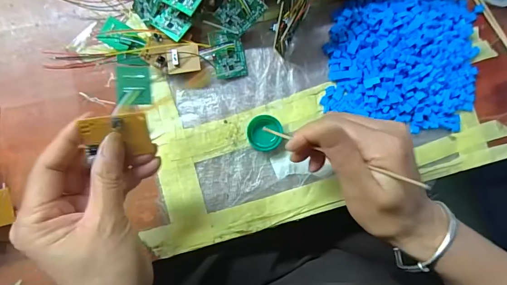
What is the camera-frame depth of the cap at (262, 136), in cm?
31.6
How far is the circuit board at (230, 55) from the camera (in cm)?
32.3
